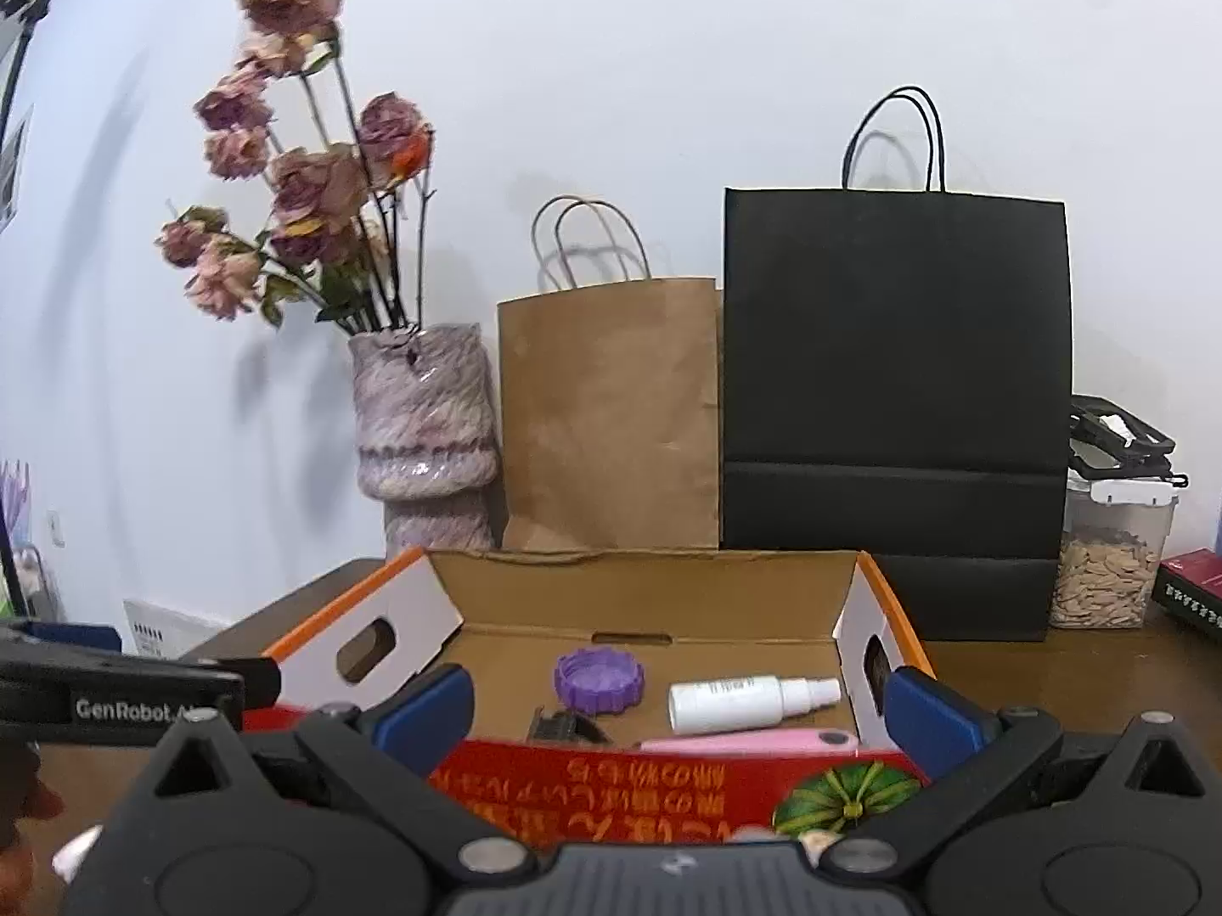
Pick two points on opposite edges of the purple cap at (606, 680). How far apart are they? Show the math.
Real size ≈ 5.4 cm
Edge pixels: (553, 680), (643, 680)
Apparent size = 643 − 553 = 90 px
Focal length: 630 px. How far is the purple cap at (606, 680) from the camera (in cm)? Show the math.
Distance = focal length × real size / apparent size = 630 × 5.4 / 90 = 37.8 cm
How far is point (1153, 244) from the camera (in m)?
0.42
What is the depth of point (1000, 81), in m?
0.41
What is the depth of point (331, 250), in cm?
40.8
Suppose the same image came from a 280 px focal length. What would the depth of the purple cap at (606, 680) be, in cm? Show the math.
Distance = focal length × real size / apparent size = 280 × 5.4 / 90 = 16.8 cm
